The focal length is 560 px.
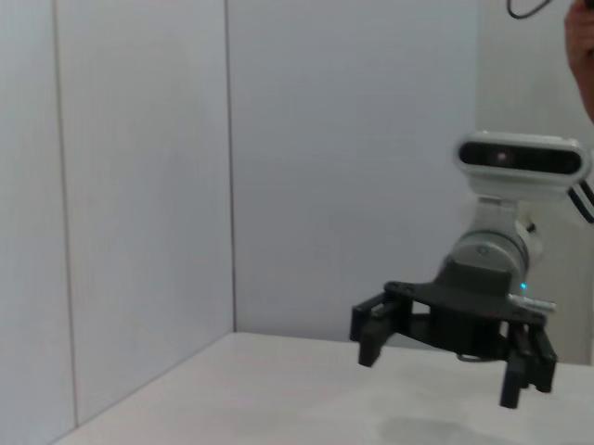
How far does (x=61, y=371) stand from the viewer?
566 millimetres

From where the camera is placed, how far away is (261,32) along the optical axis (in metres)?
0.88

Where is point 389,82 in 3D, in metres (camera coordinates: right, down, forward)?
(0.149, -0.215, 0.857)

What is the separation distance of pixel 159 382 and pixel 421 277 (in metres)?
0.42

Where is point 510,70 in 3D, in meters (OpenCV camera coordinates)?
(0.564, -0.398, 1.470)

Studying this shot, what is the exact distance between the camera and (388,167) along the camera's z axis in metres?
0.87

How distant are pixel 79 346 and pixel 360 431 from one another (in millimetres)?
305

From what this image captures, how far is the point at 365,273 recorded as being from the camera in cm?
88.9

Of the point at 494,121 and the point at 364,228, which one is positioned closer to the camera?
the point at 364,228

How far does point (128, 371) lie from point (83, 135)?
0.28m

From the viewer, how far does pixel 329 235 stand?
893mm

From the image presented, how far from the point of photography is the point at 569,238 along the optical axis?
57.54 inches

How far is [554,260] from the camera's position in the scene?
1.47 meters

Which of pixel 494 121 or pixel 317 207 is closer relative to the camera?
pixel 317 207

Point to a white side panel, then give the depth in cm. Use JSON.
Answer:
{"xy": [112, 205], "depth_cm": 62.8}

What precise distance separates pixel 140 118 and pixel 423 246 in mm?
458

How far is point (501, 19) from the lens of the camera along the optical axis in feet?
4.78
